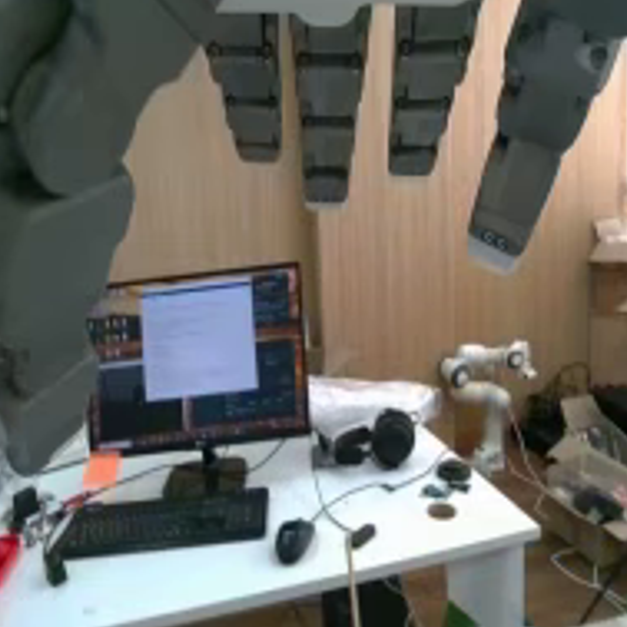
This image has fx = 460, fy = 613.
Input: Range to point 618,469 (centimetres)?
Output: Looks like 205.5 centimetres.
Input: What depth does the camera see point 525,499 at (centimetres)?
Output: The camera is 246.4 centimetres from point 525,499.
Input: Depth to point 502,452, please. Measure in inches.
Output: Estimated at 105.7 inches.
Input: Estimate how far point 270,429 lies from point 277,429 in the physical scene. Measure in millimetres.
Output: That's roughly 16 millimetres.
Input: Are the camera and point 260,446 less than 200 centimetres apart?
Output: Yes
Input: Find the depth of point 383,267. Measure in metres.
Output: The camera is 2.641 metres from point 383,267.
